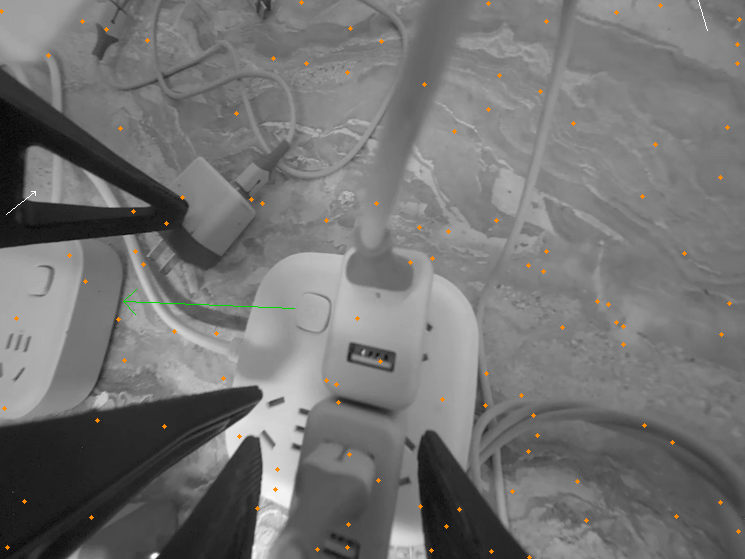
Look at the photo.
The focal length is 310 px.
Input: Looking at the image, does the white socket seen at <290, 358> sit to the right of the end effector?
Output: no
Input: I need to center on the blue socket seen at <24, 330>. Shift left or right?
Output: left
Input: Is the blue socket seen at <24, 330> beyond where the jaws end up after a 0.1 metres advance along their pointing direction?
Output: no
